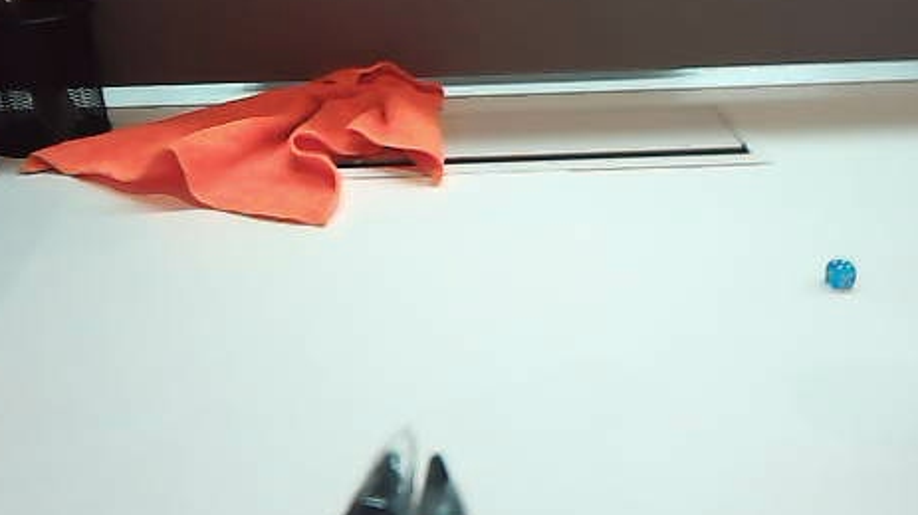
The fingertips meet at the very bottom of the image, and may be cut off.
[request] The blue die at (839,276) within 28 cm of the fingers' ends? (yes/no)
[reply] No.
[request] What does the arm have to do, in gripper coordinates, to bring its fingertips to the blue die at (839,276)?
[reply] Right by 18.2 cm; down by 21.1 cm; forward by 30.7 cm.
